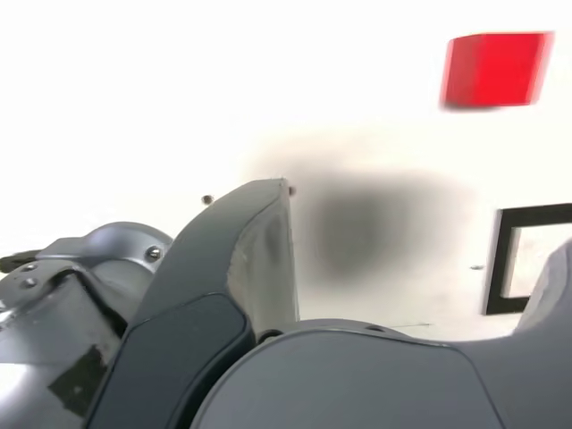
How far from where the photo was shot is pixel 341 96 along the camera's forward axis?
245 millimetres

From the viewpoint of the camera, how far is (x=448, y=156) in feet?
0.86

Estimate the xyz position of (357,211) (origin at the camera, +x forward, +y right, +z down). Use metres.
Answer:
(0.279, 0.060, -0.003)

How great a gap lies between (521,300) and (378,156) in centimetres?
19.5

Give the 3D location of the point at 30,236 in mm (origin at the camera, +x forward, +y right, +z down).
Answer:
(286, -209, 18)

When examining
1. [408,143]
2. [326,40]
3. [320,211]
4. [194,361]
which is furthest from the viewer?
[320,211]

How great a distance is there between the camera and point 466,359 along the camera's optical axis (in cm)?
5.5

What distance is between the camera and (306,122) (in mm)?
252

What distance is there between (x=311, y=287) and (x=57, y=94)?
244 mm

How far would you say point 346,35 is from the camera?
0.23m

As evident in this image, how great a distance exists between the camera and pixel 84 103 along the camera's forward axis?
24.6 centimetres

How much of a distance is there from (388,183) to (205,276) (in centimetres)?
21.8

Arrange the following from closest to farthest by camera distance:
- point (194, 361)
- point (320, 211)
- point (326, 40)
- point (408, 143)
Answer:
point (194, 361), point (326, 40), point (408, 143), point (320, 211)

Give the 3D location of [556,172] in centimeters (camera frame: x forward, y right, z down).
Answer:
(26.6, 21.1, -3.3)

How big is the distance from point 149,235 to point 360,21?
0.22 meters

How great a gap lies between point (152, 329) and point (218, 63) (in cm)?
21.0

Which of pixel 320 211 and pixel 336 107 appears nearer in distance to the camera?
pixel 336 107

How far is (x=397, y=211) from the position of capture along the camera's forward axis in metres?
0.28

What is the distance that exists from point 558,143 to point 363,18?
6.82 inches

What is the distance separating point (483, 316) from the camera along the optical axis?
319mm

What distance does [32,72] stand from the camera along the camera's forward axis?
0.24 m

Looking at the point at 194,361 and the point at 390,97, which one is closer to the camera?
the point at 194,361

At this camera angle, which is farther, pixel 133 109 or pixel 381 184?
pixel 381 184
